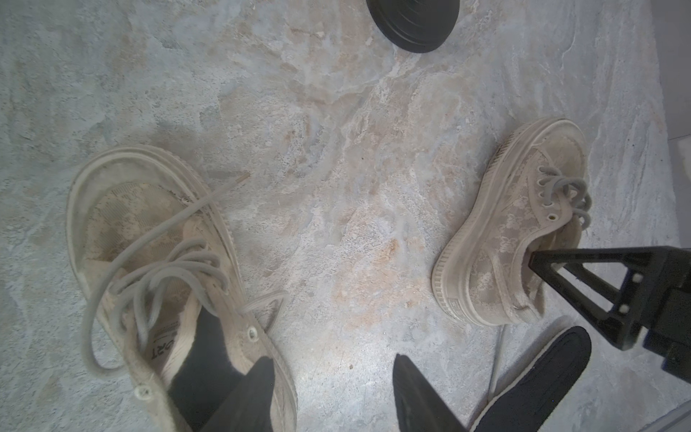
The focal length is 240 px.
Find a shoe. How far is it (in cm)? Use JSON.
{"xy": [531, 206], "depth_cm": 24.0}
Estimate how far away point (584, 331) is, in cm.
32.0
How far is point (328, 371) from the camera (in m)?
0.23
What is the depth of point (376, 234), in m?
0.25
